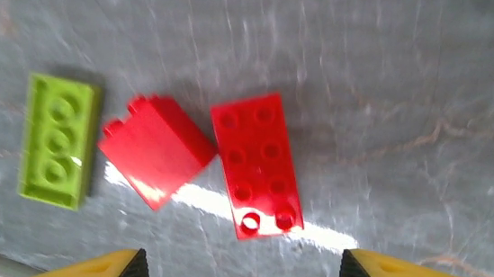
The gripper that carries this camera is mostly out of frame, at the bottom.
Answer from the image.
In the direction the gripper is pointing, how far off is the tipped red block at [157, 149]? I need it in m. 0.06 m.
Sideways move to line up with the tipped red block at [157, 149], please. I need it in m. From here, 0.04 m to the left.
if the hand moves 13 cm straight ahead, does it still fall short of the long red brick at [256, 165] No.
